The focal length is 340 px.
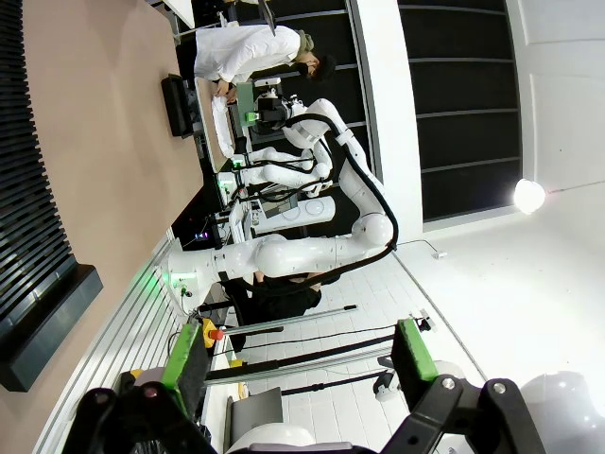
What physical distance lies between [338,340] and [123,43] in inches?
134.45

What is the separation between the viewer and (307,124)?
1.086m

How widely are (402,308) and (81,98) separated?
12.622 feet

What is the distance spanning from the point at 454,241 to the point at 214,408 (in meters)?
4.717

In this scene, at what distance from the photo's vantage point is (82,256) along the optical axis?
37.7cm

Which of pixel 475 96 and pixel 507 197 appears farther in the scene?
pixel 507 197

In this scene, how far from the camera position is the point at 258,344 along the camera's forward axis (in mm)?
3615

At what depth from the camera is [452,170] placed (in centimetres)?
508.7

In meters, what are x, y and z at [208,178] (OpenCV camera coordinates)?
(-0.557, -0.320, 1.971)

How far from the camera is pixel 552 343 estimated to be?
262.9 centimetres

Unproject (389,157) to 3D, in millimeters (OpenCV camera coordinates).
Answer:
(1243, -1056, 4666)

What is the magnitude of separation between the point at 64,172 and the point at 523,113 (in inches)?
246.06

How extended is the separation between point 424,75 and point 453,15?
113.3cm

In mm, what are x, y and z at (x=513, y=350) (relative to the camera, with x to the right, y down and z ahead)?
(2051, 1145, 2742)

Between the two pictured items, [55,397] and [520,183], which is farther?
[520,183]

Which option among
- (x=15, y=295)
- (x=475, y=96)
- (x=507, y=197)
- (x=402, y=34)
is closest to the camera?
(x=15, y=295)

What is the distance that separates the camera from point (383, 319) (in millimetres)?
3685

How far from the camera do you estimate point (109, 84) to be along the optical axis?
502 millimetres

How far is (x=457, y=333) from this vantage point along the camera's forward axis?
319.0 centimetres

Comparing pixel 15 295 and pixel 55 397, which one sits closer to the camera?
pixel 15 295

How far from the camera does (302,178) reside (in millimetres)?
2143

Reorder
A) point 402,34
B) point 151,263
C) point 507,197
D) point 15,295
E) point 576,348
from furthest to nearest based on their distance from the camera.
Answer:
point 507,197 > point 402,34 > point 576,348 > point 151,263 > point 15,295

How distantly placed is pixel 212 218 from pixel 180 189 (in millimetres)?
1321
